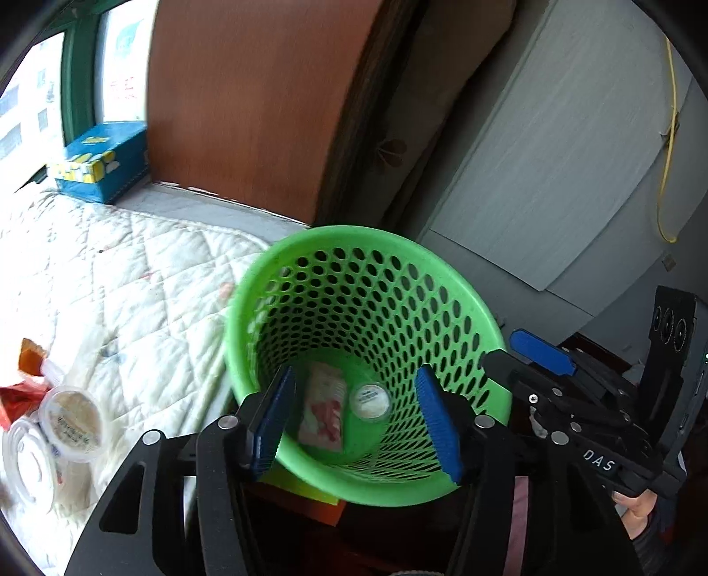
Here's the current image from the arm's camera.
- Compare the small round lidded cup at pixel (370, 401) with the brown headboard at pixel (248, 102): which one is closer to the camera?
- The brown headboard.
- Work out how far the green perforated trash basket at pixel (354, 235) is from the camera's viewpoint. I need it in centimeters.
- About 29.3 cm.
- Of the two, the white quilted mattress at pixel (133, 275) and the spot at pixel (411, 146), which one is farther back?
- The spot at pixel (411, 146).
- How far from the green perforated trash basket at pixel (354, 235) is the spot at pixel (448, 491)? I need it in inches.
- About 10.3 in.
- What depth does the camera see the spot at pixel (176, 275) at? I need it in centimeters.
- About 25.3 cm.
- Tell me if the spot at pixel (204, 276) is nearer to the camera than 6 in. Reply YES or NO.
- NO.
